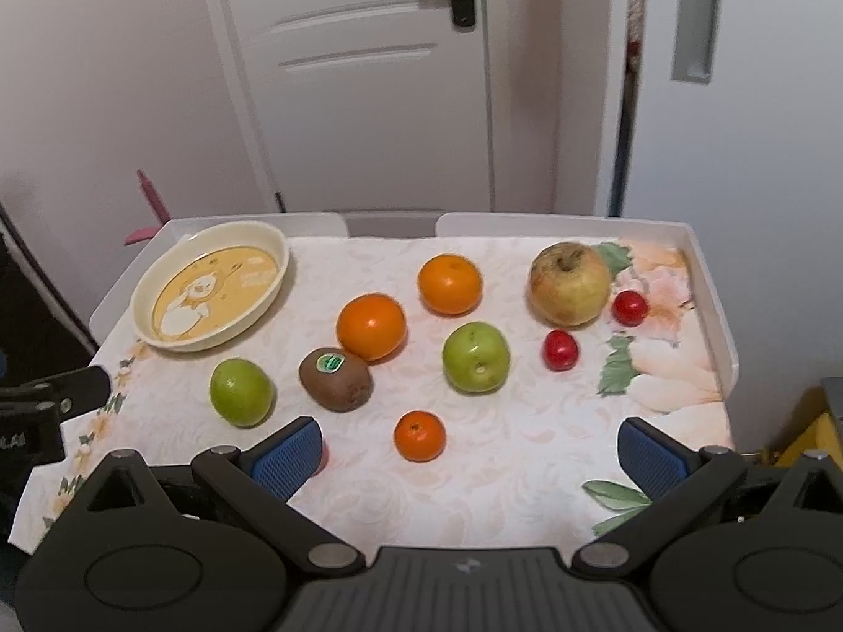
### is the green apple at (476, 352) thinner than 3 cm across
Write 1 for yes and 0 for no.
0

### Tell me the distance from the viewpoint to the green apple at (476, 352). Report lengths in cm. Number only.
34.3

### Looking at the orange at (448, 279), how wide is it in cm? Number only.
5.8

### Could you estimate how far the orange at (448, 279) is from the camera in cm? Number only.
40.7

